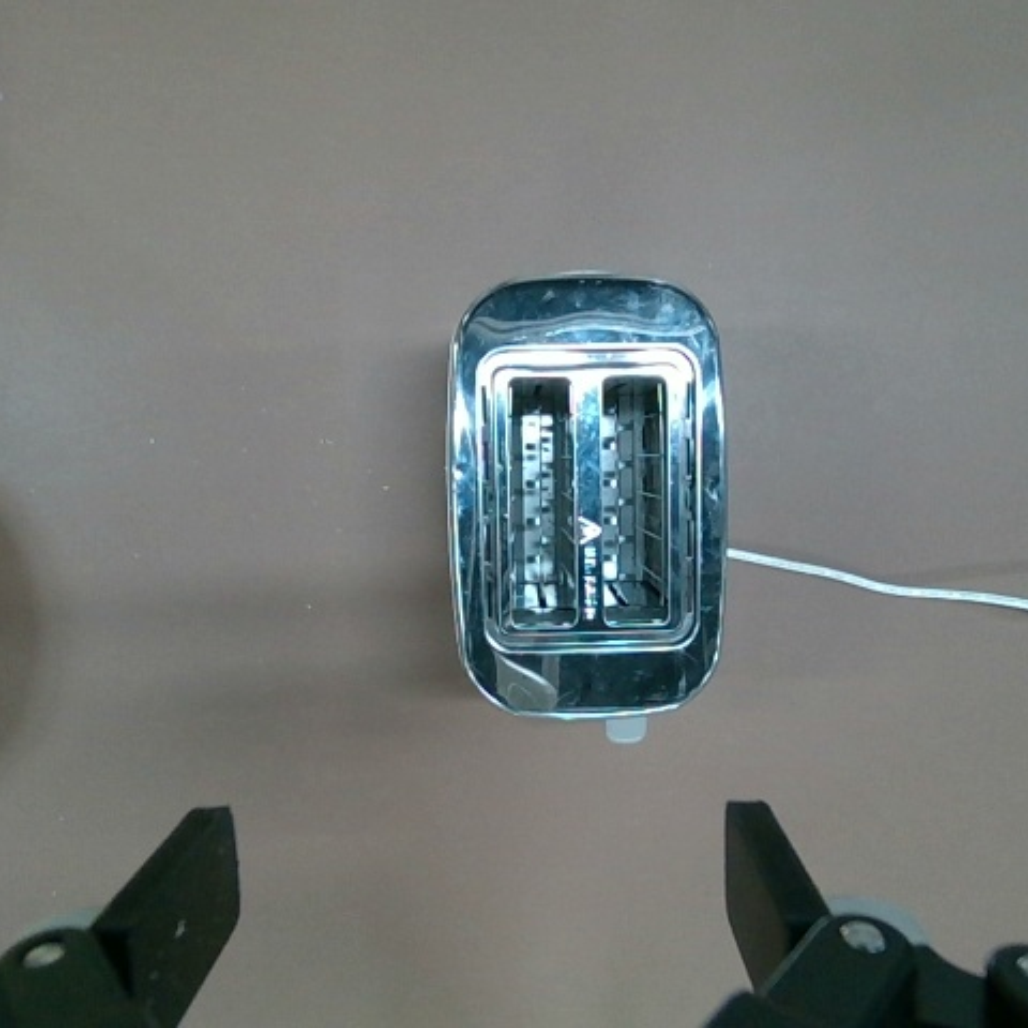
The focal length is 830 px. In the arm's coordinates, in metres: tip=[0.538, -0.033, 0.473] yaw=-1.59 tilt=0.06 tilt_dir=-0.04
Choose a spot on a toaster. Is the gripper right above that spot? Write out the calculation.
Toaster: pixel (590, 525)
Where the gripper would land: (511, 592)
Offset right in the picture: about 0.044 m
Offset up in the picture: about 0.037 m
Picture right, in the arm's axes = (cos(yaw), sin(yaw)) = (cos(-1.59), sin(-1.59)) = (-0.019, -1.000)
Picture up, in the arm's axes = (-sin(yaw), cos(yaw)) = (1.000, -0.019)
Move = offset right * picture right + offset up * picture up = 0.044 * (-0.019, -1.000) + 0.037 * (1.000, -0.019) = (0.036, -0.045) m
New position = tip + move = (0.538, -0.033) + (0.036, -0.045) = (0.574, -0.078) m
Distance to move = sqrt(0.036^2 + (-0.045)^2) = 0.058 m
Lined up (within 0.02 m)? 0.058 >= 0.02, so no
